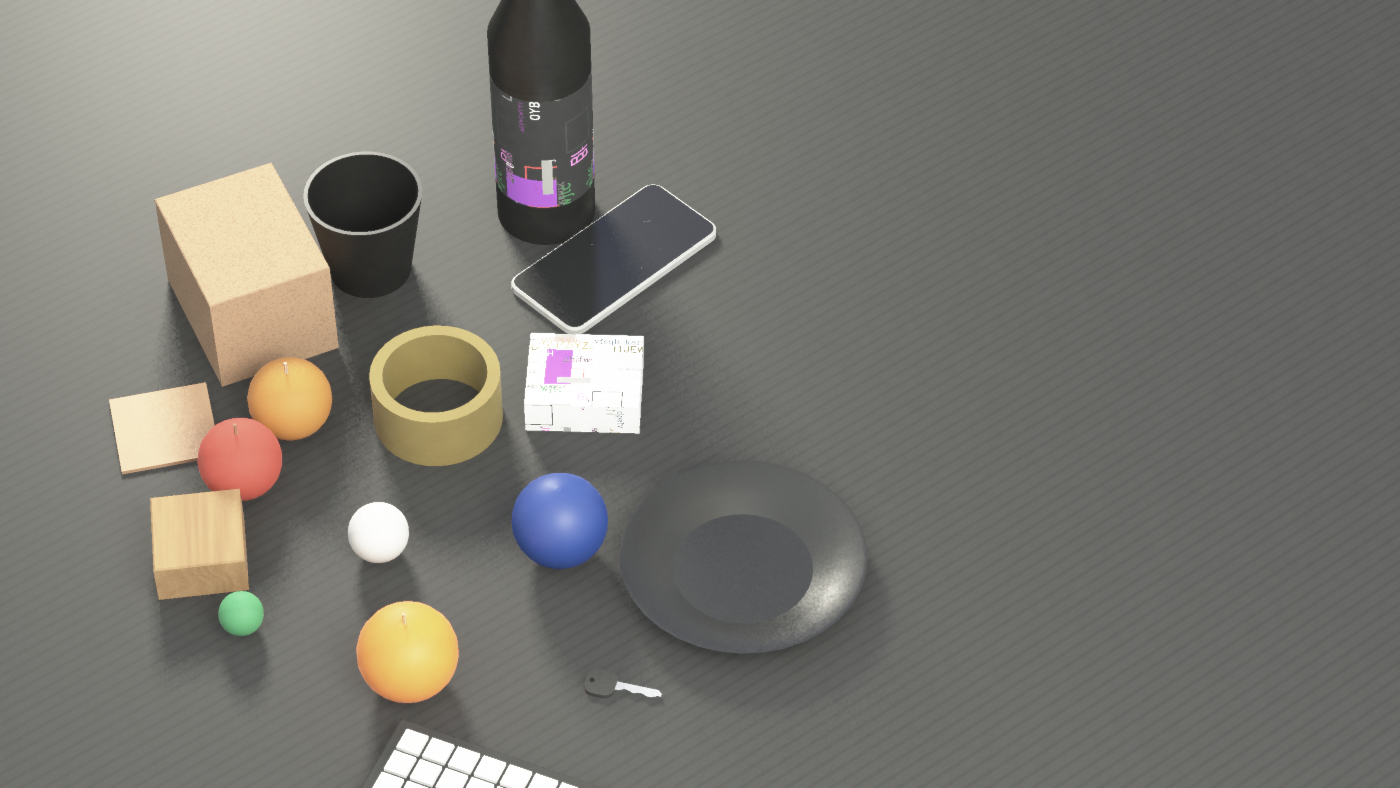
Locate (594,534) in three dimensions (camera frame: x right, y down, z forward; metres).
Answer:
(-0.073, 0.098, 2.306)

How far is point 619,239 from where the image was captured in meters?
2.547

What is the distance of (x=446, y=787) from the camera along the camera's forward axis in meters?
2.196

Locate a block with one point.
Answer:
(199, 544)

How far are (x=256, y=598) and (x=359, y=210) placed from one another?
1.228ft

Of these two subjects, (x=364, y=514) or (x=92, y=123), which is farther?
(x=92, y=123)

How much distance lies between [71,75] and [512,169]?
16.35 inches

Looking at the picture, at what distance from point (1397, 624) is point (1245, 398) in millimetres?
226

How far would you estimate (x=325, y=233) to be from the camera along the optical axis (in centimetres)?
246.0

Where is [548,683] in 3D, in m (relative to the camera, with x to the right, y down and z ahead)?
(-0.104, 0.198, 2.275)

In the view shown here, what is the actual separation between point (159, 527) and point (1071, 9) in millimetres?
900

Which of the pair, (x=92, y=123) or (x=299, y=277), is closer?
(x=299, y=277)

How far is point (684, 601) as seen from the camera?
2316mm

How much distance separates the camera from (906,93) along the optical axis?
8.758 feet

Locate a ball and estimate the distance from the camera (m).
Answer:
(241, 613), 2.279 m

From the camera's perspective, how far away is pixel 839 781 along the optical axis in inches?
87.45

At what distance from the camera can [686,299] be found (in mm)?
2517

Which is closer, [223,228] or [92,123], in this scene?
[223,228]

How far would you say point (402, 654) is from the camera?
87.34 inches
